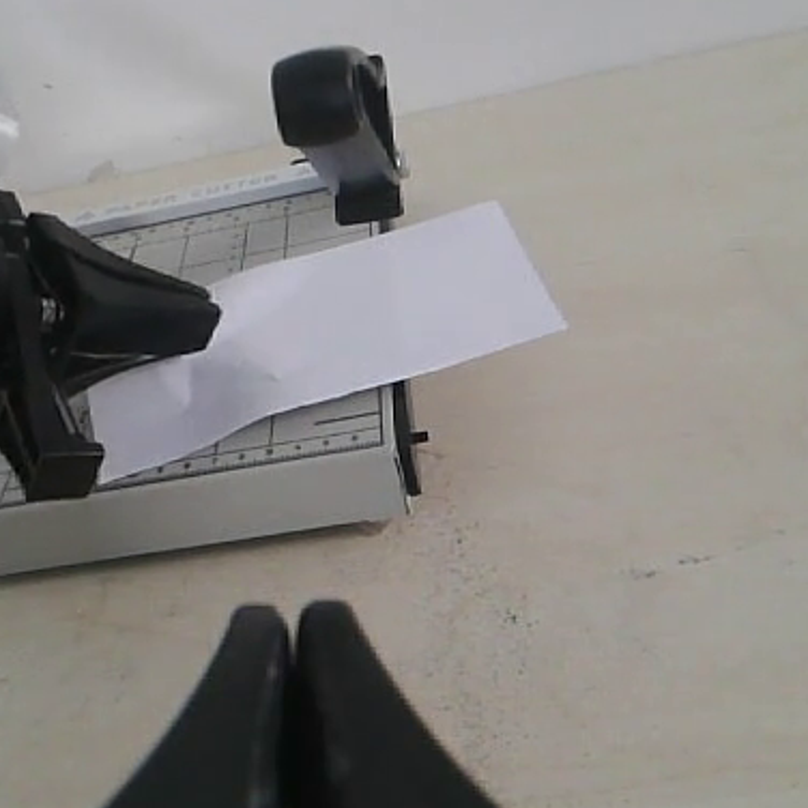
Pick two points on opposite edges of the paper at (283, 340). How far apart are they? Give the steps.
True size ≈ 17.7 cm
Edge pixels: (89, 406), (527, 258)
Apparent size = sqrt((527 - 89)^2 + (406 - 258)^2) = 462 px
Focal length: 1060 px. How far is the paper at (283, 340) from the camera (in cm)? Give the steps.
Distance from the camera = focal length * true size / apparent size = 1060 * 17.7 / 462 = 40.6 cm
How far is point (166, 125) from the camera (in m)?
0.676
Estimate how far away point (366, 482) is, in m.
0.362
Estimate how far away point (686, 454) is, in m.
0.370
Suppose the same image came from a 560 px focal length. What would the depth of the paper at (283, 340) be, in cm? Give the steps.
Distance from the camera = focal length * true size / apparent size = 560 * 17.7 / 462 = 21.5 cm
